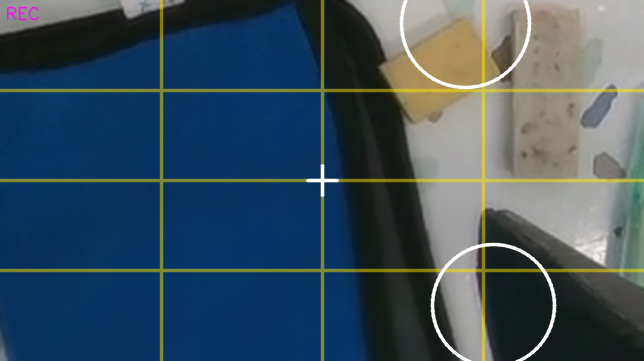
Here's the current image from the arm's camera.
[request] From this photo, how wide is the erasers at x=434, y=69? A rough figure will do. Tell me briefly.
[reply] Around 2 centimetres, I'd say.
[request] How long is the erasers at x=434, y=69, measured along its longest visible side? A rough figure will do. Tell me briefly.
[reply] That's around 3 centimetres.
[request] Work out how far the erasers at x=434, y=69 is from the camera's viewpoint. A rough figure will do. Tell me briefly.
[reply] About 28 centimetres from the camera.
